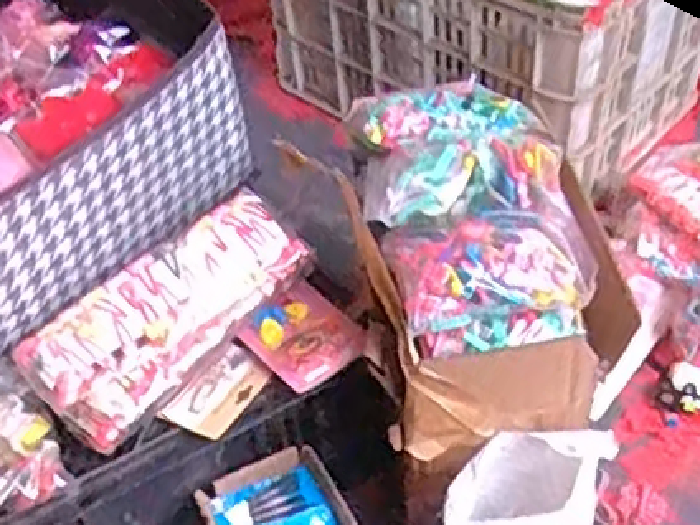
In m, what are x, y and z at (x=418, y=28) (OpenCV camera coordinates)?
(0.079, -0.268, 1.080)

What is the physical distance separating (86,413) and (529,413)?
0.326 meters

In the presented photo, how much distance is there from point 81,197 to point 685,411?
1.969ft

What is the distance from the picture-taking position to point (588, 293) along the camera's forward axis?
2.246 feet

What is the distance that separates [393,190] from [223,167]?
0.769 feet

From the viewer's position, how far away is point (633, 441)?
0.909m

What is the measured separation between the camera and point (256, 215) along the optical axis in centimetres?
77.0

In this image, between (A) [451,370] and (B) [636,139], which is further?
(B) [636,139]

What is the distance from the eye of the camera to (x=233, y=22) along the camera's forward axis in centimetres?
176.4

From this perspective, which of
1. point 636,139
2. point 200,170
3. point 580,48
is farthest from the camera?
point 636,139

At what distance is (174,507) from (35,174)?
304mm

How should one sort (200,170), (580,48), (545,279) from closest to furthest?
(545,279)
(200,170)
(580,48)

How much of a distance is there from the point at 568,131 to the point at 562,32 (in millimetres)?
120

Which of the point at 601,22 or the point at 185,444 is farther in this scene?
the point at 601,22

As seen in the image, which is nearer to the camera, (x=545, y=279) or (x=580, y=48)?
(x=545, y=279)

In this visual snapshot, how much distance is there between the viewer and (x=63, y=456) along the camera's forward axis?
2.344 ft

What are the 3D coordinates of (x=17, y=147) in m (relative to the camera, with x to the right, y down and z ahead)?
(-0.249, -0.086, 0.711)

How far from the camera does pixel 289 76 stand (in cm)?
131.2

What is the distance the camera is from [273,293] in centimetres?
77.3

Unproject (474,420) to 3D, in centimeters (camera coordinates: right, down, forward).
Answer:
(9.3, 11.8, 70.1)

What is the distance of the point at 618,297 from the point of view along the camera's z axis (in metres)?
0.683

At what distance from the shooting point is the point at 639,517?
855mm

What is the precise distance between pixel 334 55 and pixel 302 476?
61.6 centimetres
